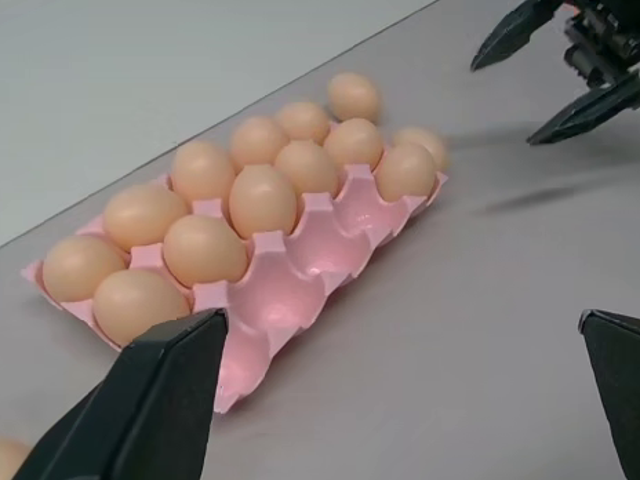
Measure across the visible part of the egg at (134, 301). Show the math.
True span ≈ 3.6 cm
Opposite edges: (95, 321), (171, 284)
Span in pixels = √((171 − 95)² + (321 − 284)²) = 85 px
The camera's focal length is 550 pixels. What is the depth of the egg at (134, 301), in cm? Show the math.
Depth = focal length × true span ÷ span in pixels = 550 × 3.6 ÷ 85 = 23.3 cm
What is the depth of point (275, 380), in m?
0.27
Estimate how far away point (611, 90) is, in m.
0.33
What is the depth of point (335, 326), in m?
0.29
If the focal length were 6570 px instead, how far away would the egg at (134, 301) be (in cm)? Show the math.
Depth = focal length × true span ÷ span in pixels = 6570 × 3.6 ÷ 85 = 278.3 cm
